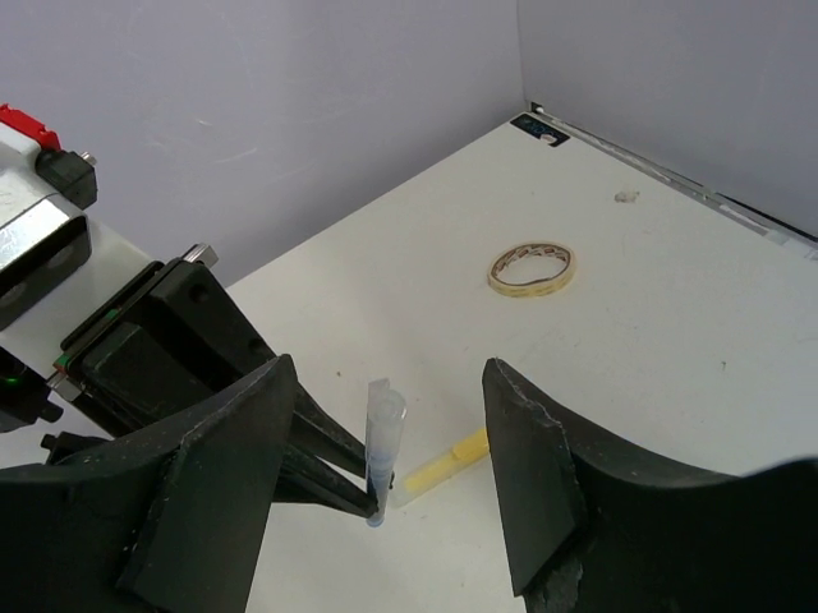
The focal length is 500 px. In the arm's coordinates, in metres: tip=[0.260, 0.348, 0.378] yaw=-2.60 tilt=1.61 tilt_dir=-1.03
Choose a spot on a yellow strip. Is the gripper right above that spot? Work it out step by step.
Yellow strip: pixel (449, 461)
Where the gripper would land: (502, 611)
Error right in the image ≈ -0.037 m
Error up in the image ≈ 0.127 m
Image right, in the arm's axes = (cos(yaw), sin(yaw)) = (cos(-2.60), sin(-2.60)) = (-0.857, -0.516)
Image up, in the arm's axes = (-sin(yaw), cos(yaw)) = (0.516, -0.857)
Move = error right × image right + error up × image up = -0.037 × (-0.857, -0.516) + 0.127 × (0.516, -0.857) = (0.097, -0.090) m
Goal = tip + move = (0.260, 0.348) + (0.097, -0.090) = (0.357, 0.258) m
Distance to move = √(0.097² + (-0.090)²) = 0.132 m
Lined up (within 0.02 m)? 0.132 ≥ 0.02, so no
